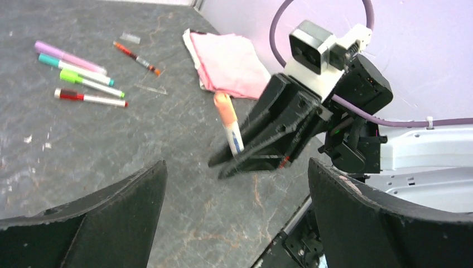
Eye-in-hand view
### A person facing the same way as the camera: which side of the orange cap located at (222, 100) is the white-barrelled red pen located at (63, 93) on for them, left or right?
left

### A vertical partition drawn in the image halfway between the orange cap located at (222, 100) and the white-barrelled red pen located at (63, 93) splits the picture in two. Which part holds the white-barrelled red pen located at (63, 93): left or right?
left

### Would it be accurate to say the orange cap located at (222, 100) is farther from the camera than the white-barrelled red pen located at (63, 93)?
no

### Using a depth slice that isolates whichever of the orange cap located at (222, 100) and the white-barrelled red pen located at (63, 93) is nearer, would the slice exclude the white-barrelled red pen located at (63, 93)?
yes

